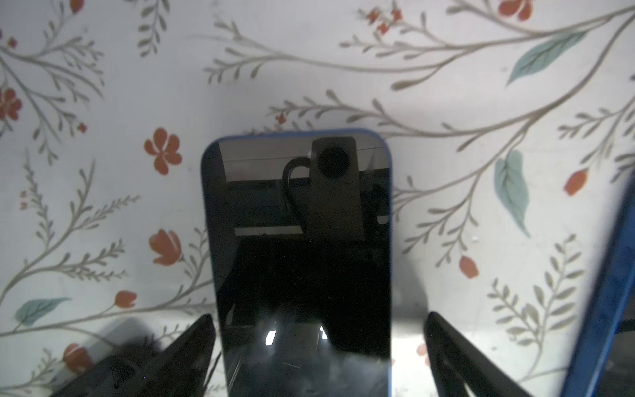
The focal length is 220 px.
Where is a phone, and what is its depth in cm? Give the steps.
Pixel: (296, 191)
Edges: (212, 263), (389, 263)
Apparent size = 389 - 212 = 177 px
True size: about 7.6 cm
Depth = focal length * true size / apparent size = 220 * 7.6 / 177 = 9.4 cm
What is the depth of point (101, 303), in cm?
10.5
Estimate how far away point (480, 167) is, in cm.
8.6
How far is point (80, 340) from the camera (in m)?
0.11
